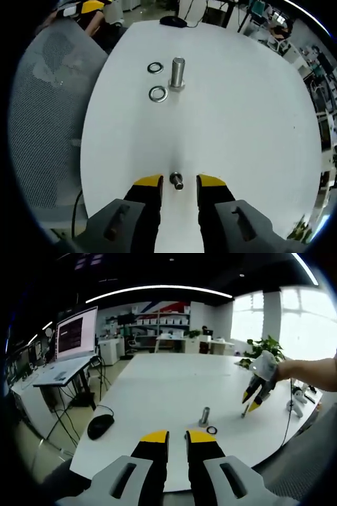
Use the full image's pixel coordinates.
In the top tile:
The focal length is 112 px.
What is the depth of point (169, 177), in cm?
16.7
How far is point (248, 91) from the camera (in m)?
0.226
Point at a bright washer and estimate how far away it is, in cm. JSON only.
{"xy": [158, 94], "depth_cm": 20.6}
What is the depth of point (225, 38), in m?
0.299
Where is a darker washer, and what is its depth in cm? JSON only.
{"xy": [155, 67], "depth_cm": 22.5}
